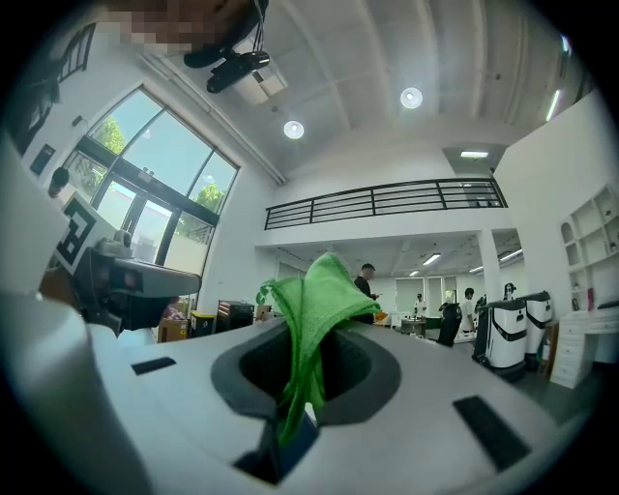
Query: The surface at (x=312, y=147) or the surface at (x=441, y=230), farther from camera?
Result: The surface at (x=312, y=147).
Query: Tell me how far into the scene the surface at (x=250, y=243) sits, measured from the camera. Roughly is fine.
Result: 3.7 m.
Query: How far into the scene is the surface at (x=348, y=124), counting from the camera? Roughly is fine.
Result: 3.5 m.
